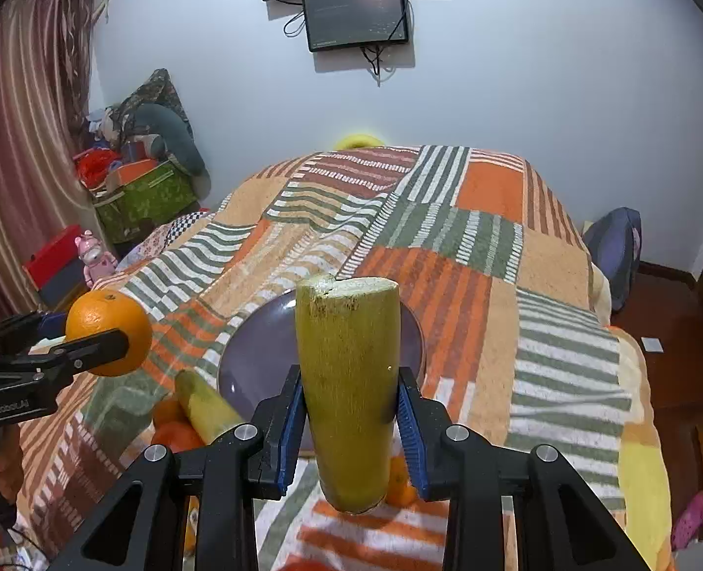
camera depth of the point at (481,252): 37.8 centimeters
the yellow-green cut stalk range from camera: 9.4 centimeters
